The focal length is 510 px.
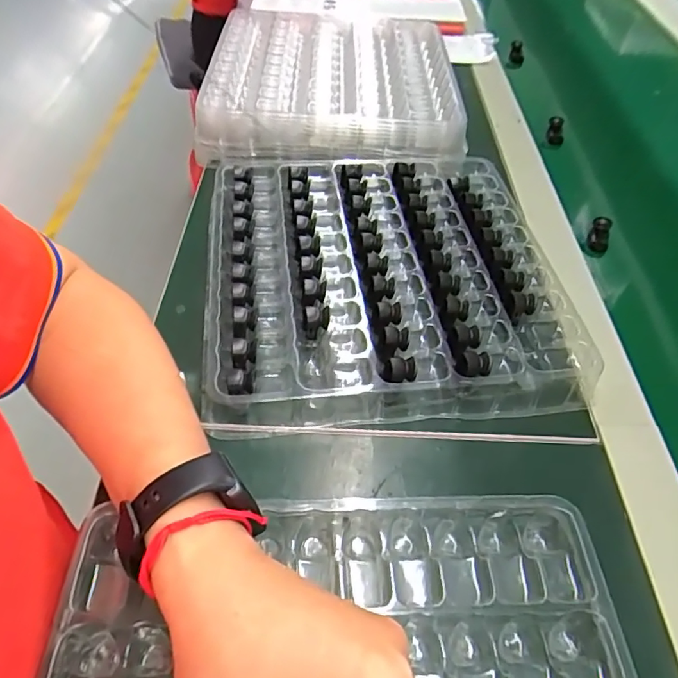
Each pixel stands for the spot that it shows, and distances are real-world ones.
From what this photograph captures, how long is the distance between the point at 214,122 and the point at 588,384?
1.262ft

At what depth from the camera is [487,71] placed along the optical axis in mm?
658

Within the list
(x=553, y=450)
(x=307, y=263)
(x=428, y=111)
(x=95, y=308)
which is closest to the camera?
(x=95, y=308)

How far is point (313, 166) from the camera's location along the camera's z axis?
1.492 feet

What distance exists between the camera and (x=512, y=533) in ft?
0.91

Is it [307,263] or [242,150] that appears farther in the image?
[242,150]

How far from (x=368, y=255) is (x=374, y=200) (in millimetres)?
86

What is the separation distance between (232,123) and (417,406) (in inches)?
12.30

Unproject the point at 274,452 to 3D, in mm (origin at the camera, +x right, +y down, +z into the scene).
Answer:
(-40, 69, 312)

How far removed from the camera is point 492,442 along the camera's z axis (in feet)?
1.05

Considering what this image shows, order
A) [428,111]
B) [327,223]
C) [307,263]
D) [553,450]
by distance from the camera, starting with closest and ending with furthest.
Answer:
[553,450]
[307,263]
[327,223]
[428,111]

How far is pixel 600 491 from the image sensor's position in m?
0.30

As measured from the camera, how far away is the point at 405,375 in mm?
317

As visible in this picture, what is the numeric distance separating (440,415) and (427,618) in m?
0.13

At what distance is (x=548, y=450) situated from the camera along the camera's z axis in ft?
1.04

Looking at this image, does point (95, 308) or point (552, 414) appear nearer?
point (95, 308)

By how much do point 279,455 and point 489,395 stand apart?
146mm

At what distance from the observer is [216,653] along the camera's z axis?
6.51 inches

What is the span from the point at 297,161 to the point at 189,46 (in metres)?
1.10

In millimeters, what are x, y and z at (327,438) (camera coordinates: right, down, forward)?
(-7, 62, 317)

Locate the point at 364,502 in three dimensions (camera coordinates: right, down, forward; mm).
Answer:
(13, 84, 262)

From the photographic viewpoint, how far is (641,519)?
12.90 inches

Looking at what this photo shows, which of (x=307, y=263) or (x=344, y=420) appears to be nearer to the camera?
(x=344, y=420)
